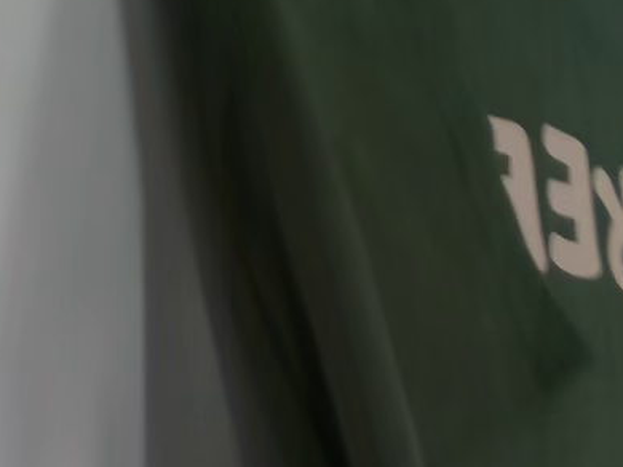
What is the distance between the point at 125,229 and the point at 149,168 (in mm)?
16

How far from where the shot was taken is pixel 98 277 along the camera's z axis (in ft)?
0.648

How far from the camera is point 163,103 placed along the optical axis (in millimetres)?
221

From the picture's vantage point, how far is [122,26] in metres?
0.215

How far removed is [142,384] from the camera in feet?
0.662

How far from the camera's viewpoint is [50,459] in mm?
181

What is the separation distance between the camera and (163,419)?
204 millimetres

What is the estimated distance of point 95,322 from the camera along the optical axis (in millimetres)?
195

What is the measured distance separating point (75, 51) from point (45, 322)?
5.8cm

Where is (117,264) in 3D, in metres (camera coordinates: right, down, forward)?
(-0.041, 0.007, 0.202)

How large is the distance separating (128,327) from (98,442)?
0.98 inches

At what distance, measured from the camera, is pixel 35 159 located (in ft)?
0.625

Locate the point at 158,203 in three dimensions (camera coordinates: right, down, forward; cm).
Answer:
(-3.4, -0.7, 21.4)

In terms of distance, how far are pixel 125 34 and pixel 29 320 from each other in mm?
70

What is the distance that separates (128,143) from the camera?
0.690 ft

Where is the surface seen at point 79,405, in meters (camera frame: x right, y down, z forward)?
(-0.046, 0.034, 0.189)

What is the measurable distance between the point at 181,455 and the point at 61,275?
0.155ft

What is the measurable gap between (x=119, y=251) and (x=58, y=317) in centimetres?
2.1
